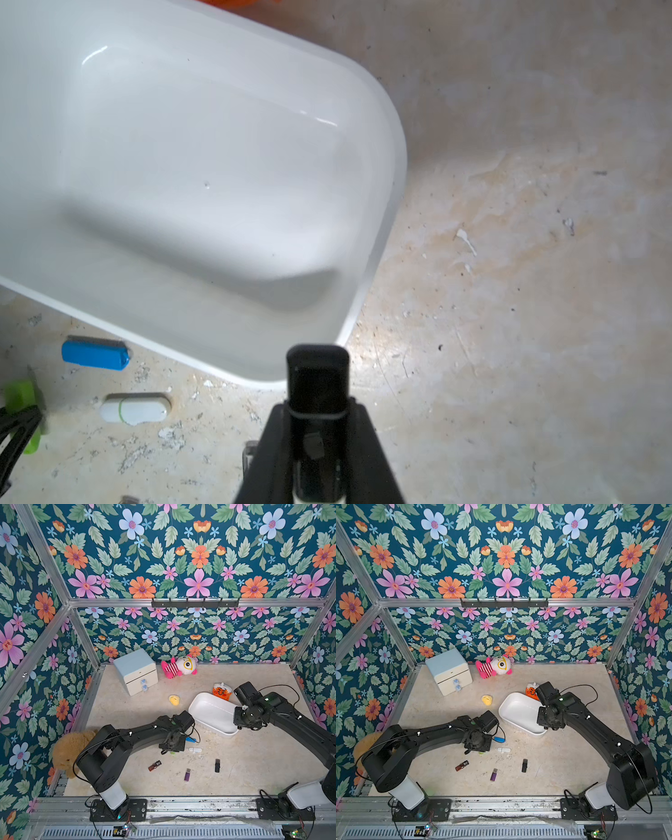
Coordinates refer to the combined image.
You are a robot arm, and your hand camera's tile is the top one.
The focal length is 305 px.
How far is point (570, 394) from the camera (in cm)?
21.3
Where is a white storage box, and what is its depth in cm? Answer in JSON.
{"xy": [8, 180], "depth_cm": 21.2}
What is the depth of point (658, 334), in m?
0.20
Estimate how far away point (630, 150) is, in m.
0.19
